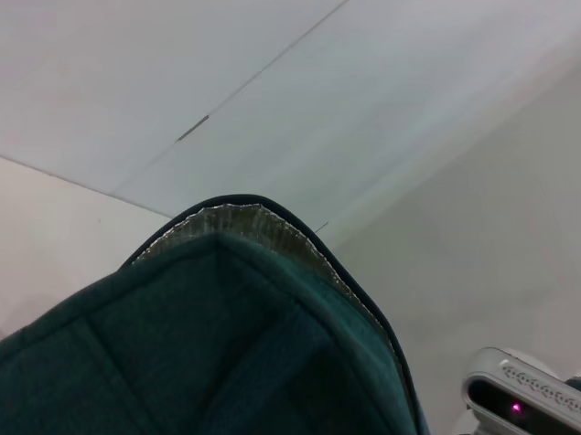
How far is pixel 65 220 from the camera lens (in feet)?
1.707

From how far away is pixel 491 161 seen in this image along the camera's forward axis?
1635 millimetres

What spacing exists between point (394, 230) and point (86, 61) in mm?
1341

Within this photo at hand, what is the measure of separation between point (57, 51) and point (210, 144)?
0.276 metres

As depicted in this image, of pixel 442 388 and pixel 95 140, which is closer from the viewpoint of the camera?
pixel 95 140

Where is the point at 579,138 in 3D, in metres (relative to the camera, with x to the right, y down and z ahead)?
(0.809, -0.222, 1.585)

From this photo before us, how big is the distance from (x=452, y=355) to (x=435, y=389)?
0.111m

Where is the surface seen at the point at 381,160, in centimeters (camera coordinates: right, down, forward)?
(19.1, -12.1, 118.0)

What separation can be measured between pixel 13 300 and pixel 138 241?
10.59 inches

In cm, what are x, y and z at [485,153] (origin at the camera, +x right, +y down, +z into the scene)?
(56.7, -18.8, 164.0)

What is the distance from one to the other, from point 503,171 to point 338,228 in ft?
1.717

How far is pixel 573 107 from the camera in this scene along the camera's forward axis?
5.238 feet

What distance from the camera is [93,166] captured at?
22.85 inches

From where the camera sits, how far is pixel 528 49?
113.4 centimetres

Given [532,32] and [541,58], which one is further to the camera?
[541,58]

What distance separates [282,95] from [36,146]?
299mm

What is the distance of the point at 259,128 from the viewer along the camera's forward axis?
0.725 metres

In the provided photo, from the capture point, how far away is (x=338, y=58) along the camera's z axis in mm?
693

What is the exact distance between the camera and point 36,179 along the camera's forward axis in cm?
52.3

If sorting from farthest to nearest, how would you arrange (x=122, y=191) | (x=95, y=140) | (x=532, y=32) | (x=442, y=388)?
1. (x=442, y=388)
2. (x=532, y=32)
3. (x=122, y=191)
4. (x=95, y=140)

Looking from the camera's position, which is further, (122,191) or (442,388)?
(442,388)

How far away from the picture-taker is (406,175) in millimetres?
1446

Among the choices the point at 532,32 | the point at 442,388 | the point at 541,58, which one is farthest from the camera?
the point at 442,388
